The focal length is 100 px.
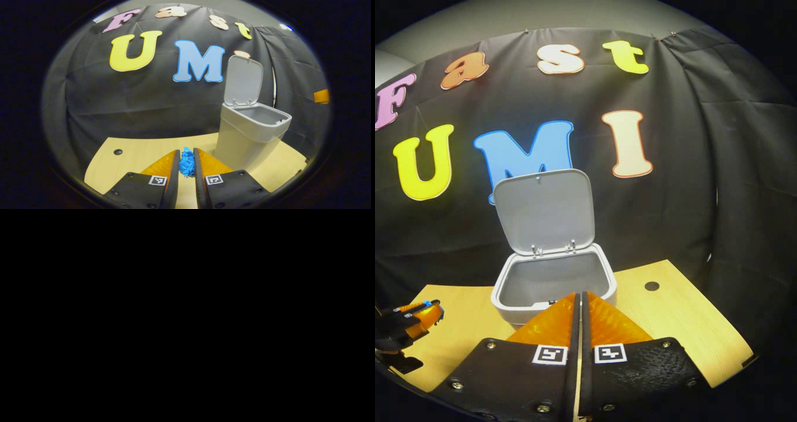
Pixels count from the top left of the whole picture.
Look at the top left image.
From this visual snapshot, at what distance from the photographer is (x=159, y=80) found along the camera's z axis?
567 millimetres

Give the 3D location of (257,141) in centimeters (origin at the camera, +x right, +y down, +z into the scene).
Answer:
(17.7, 9.8, 17.0)

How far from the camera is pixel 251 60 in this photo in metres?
0.30

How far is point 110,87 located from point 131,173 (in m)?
0.64

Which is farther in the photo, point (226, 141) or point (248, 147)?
point (226, 141)

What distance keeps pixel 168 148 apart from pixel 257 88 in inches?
22.64

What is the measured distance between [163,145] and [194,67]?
0.59 metres

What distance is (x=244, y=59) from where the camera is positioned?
0.970 ft

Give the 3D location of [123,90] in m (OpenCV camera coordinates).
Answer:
(-0.390, -0.106, 0.513)

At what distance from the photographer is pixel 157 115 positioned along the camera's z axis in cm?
60.7

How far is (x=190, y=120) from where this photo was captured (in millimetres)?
682

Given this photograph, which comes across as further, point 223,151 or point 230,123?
point 223,151

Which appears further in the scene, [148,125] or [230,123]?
[148,125]

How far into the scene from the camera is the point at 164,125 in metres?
0.63

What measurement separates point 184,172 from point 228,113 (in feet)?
0.85

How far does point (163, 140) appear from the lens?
1.797 feet

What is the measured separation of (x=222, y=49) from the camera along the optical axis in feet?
2.07

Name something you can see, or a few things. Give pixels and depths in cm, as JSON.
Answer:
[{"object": "crumpled blue paper", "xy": [186, 162], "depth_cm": 10.5}, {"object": "grey garbage bin", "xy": [249, 134], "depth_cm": 19.6}, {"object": "wooden desktop", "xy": [140, 154], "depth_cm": 39.9}]
